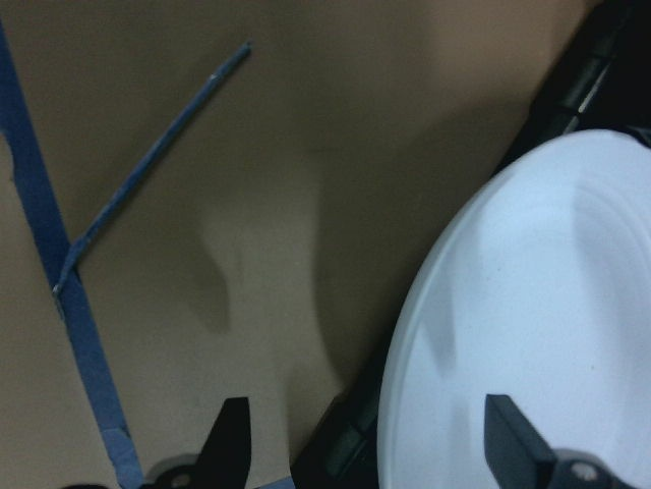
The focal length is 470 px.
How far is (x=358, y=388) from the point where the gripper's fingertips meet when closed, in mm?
48

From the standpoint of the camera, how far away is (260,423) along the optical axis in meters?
0.205

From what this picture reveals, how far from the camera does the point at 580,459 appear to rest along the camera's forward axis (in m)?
0.113

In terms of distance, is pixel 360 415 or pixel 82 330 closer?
pixel 82 330

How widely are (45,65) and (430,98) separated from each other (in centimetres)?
13.2

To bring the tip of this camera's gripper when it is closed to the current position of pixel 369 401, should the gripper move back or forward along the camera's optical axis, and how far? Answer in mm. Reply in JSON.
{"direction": "forward", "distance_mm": 43}

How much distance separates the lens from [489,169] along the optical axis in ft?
0.669

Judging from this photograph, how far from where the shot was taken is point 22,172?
0.484 ft

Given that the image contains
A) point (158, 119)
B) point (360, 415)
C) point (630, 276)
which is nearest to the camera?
point (158, 119)

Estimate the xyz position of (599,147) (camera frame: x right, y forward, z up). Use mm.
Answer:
(99, 171, 36)

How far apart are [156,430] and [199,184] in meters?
0.101

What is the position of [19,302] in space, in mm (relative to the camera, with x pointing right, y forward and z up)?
(-104, 158, -19)

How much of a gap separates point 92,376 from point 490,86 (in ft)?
0.628

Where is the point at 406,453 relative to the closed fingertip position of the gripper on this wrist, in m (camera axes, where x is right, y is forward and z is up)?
(0.016, 0.013, -0.018)

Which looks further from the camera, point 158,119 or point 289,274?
point 289,274

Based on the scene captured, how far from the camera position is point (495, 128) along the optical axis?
0.651 feet

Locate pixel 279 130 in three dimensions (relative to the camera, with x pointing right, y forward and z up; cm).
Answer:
(-1.8, 16.9, 4.1)

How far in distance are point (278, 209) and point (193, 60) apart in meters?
0.058

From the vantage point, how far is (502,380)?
0.207m

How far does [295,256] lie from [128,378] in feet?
0.257

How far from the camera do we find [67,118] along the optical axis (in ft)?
0.482

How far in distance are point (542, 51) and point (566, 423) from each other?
16.9cm

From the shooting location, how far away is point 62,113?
14.6 centimetres

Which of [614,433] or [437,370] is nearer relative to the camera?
[437,370]

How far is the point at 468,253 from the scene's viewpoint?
0.173 m

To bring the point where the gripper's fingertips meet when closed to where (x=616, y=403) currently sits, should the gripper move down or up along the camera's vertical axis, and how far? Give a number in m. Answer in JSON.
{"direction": "down", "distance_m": 0.020}

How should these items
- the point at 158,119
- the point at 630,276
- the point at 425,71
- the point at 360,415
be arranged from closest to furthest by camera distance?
1. the point at 158,119
2. the point at 425,71
3. the point at 360,415
4. the point at 630,276
